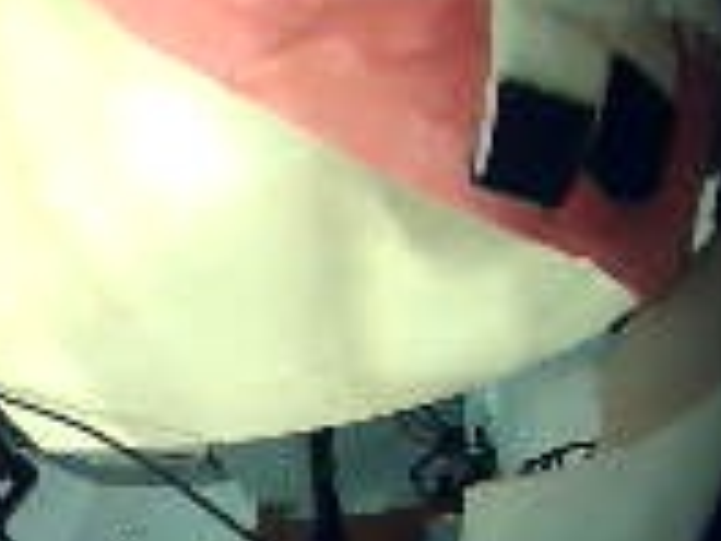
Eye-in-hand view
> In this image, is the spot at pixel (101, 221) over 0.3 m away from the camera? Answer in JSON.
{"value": false}
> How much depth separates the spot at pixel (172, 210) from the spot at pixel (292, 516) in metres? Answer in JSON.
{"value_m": 1.286}
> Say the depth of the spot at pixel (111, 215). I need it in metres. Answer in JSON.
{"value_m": 0.174}
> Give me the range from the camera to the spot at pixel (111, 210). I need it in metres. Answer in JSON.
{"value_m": 0.173}
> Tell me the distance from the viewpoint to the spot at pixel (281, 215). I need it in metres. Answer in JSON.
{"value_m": 0.192}
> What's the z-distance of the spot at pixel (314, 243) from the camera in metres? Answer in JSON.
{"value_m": 0.203}
